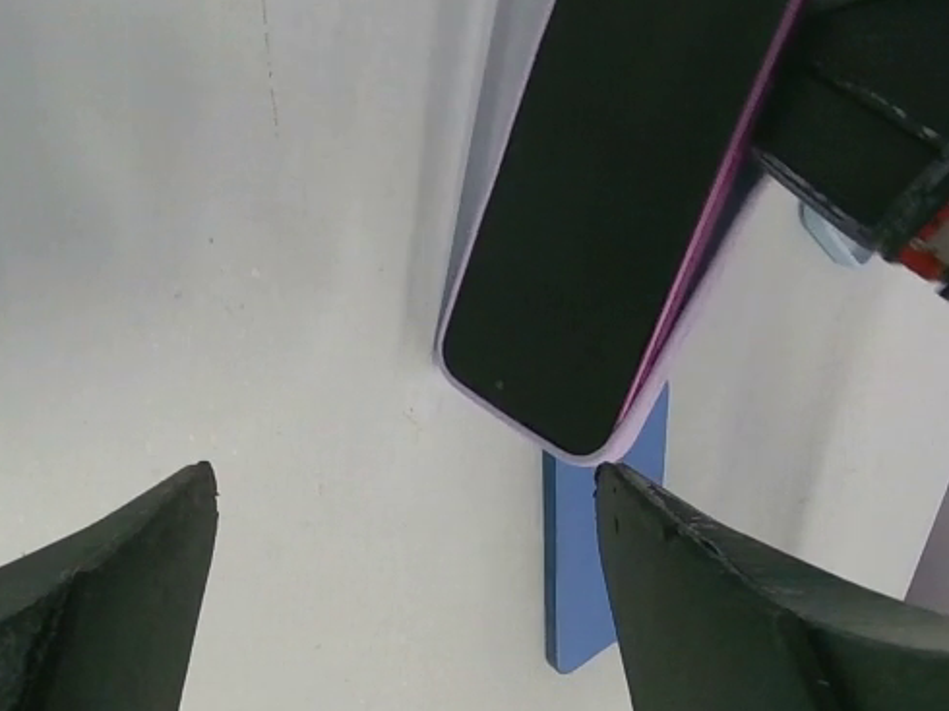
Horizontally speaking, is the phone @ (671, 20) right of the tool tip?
yes
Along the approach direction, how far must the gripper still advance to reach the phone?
11.2 cm
